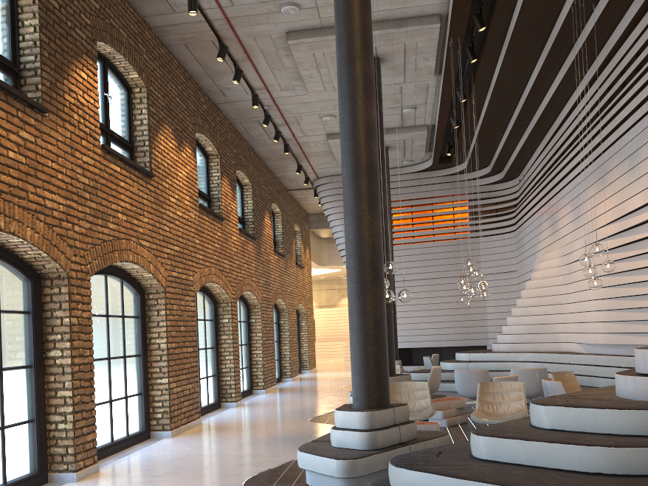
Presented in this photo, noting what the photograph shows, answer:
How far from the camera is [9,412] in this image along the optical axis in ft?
20.4

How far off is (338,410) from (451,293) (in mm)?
12876

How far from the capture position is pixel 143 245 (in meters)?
9.06

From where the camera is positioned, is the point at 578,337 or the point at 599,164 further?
the point at 578,337

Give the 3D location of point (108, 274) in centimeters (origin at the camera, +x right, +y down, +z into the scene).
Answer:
(-287, 42, 860)

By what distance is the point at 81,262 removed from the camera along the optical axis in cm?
721

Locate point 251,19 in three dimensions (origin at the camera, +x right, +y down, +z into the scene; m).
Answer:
(-1.08, -3.28, 10.03)

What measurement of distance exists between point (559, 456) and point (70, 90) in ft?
20.6

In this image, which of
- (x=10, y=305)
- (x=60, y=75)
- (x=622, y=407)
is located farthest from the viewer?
(x=60, y=75)

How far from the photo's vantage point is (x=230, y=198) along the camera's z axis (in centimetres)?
1404

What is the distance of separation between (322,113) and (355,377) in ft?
29.4

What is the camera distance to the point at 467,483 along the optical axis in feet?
12.5

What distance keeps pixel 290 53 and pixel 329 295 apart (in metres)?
29.8

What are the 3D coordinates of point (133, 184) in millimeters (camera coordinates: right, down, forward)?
(-2583, -795, 8919)

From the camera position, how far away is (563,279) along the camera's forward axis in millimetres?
12259

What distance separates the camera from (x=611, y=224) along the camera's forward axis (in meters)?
9.68

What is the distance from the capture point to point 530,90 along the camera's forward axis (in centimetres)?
1202

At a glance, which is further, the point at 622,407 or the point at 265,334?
the point at 265,334

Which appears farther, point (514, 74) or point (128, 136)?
point (514, 74)

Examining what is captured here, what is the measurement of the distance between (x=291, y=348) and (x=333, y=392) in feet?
16.2

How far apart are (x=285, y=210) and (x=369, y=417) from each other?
594 inches

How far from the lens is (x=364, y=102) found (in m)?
6.59

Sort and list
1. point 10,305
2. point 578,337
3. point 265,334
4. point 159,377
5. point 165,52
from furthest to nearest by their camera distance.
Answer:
1. point 265,334
2. point 578,337
3. point 165,52
4. point 159,377
5. point 10,305
